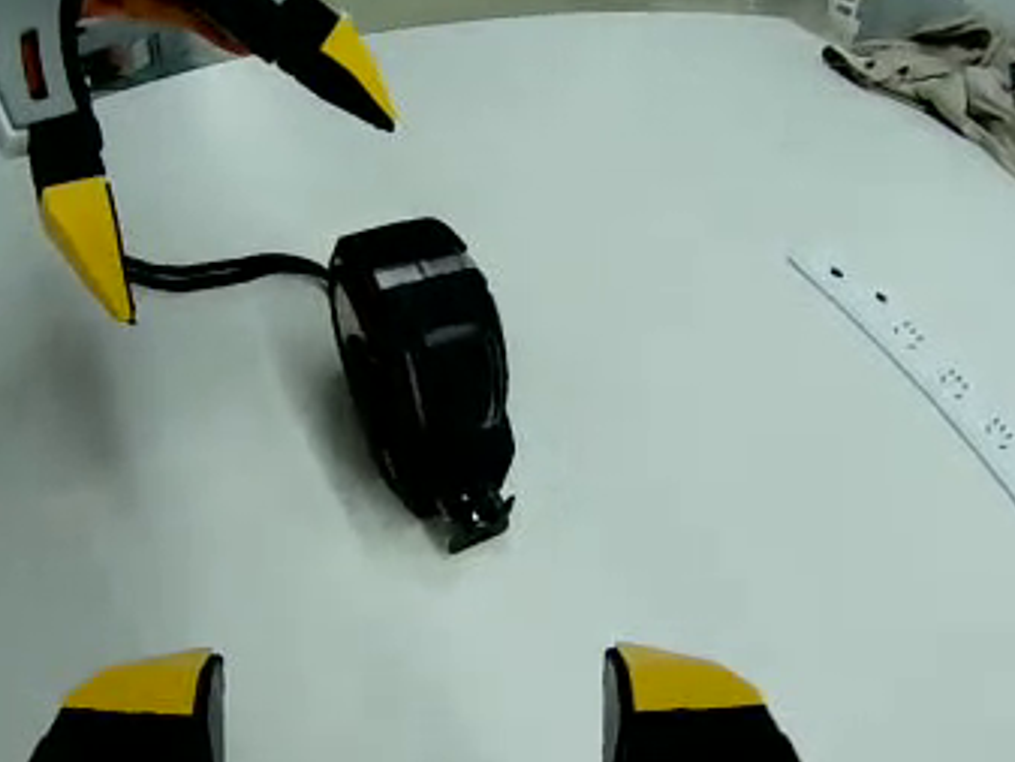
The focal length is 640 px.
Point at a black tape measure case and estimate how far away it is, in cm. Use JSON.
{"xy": [417, 320], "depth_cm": 19.1}
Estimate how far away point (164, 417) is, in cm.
26.1
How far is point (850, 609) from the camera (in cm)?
19.6
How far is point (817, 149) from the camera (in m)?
0.457
